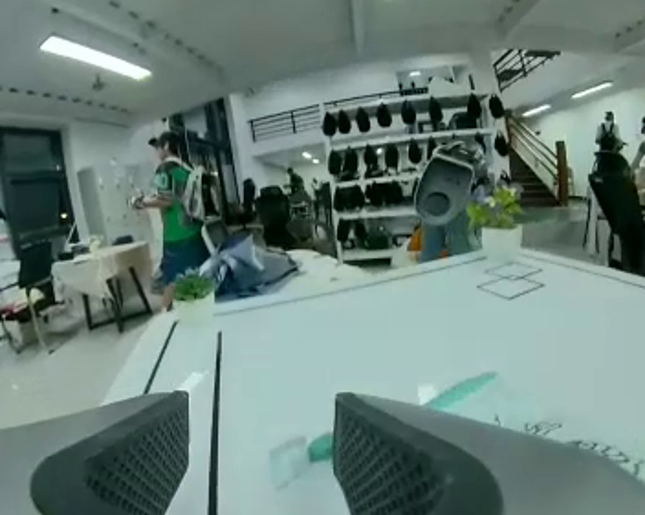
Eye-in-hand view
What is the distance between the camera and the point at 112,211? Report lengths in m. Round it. 2.95 m
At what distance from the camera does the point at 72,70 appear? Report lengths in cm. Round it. 192 cm
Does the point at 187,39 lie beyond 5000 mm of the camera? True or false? false
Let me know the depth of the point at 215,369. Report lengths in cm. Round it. 28 cm
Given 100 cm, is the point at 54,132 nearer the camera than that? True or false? false
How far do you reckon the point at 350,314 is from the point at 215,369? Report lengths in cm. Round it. 20 cm
